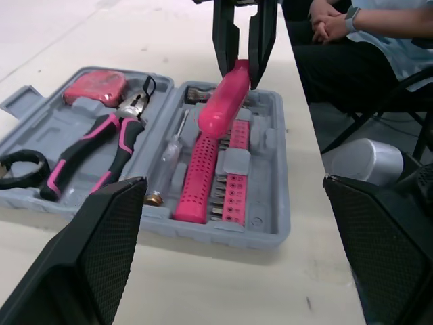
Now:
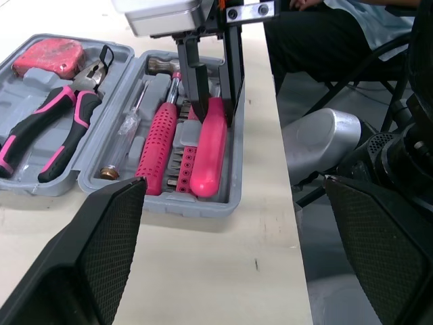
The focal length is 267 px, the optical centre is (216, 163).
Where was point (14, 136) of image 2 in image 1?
[64, 160]
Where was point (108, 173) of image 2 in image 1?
[153, 199]
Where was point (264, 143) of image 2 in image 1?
[306, 172]
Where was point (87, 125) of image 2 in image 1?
[131, 151]
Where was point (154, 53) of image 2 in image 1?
[193, 83]
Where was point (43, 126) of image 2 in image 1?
[89, 152]
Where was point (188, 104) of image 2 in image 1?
[228, 132]
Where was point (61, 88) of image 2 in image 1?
[107, 115]
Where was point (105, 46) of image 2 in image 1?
[149, 76]
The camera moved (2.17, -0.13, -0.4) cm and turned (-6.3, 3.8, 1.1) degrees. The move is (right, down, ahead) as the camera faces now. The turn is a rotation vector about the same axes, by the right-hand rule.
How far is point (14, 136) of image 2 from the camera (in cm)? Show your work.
Match in image 1: (64, 160)
Lens distortion: small
Without the rotation = (64, 160) rotated by (6.3, -3.8, -1.1) degrees = (38, 133)
Parallax in x = 38 − 14 = 24 px
Pixels from centre = 38 − 216 = -178 px
Depth = (focal length × move right − pixels from centre × move ahead) ÷ parallax = (267 × 2.17 − (-178) × (-0.4)) ÷ 24 = (579.39 − 71.2) ÷ 24 = 508.19 ÷ 24 = 21.2 cm
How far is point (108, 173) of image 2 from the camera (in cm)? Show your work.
Match in image 1: (153, 199)
Lens distortion: small
Without the rotation = (153, 199) rotated by (6.3, -3.8, -1.1) degrees = (135, 171)
Parallax in x = 135 − 108 = 27 px
Pixels from centre = 135 − 216 = -81 px
Depth = (focal length × move right − pixels from centre × move ahead) ÷ parallax = (267 × 2.17 − (-81) × (-0.4)) ÷ 27 = (579.39 − 32.4) ÷ 27 = 546.99 ÷ 27 = 20.3 cm
